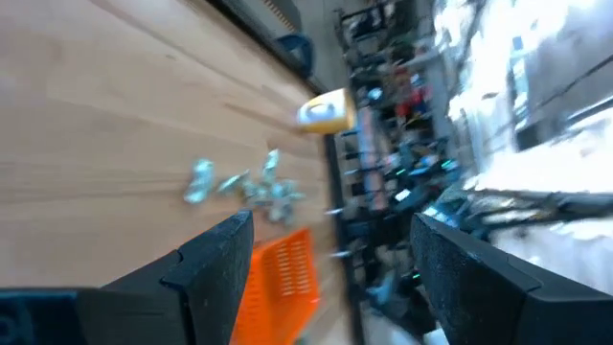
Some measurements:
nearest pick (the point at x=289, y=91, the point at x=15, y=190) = point at x=15, y=190
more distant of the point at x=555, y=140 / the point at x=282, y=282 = point at x=555, y=140
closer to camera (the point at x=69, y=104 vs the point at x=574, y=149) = point at x=69, y=104
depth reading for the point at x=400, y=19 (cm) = 405.6
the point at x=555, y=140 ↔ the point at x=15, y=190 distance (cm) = 356.6
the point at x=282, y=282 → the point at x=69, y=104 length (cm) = 34.1
